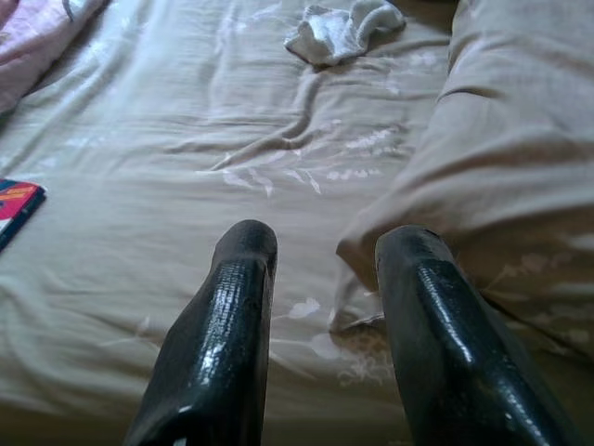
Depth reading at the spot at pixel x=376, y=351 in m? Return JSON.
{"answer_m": 0.33}
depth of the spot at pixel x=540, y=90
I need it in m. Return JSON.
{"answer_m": 0.37}
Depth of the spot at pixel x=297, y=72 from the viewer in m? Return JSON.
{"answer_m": 0.60}
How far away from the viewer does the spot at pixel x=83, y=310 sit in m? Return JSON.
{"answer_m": 0.36}
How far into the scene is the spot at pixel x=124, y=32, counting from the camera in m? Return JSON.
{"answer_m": 0.68}
